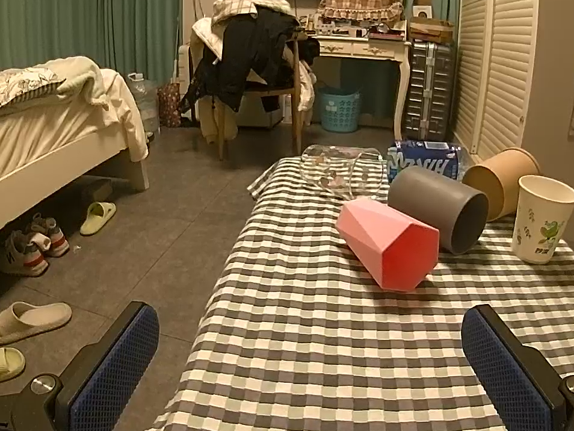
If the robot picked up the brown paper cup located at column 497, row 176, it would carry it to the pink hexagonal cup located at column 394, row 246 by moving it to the left in the frame.
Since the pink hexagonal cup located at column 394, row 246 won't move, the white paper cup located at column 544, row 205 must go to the left in the image to meet it.
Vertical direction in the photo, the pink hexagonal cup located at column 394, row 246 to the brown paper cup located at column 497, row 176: up.
